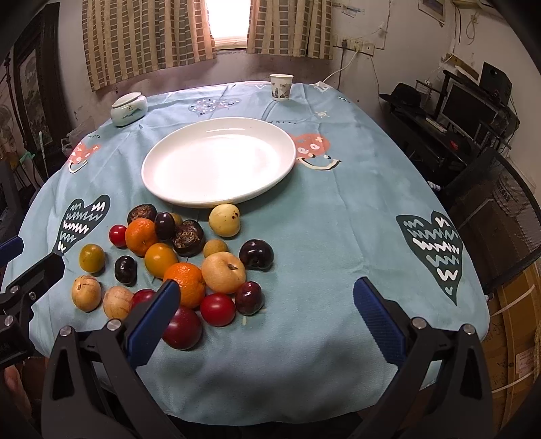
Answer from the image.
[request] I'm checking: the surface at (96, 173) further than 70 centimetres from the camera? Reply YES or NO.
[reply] NO
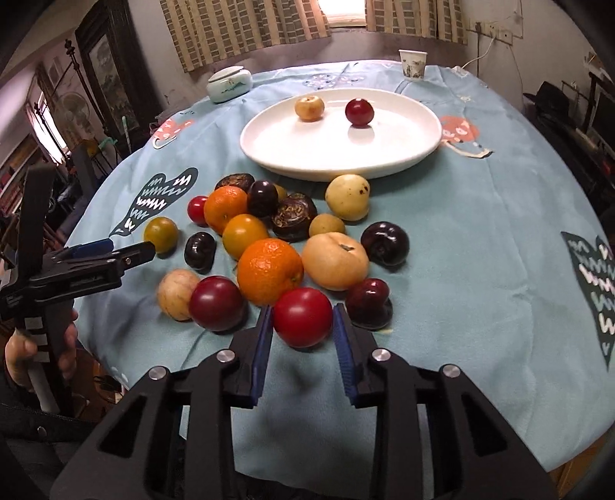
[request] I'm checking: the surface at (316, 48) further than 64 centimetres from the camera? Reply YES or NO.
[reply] YES
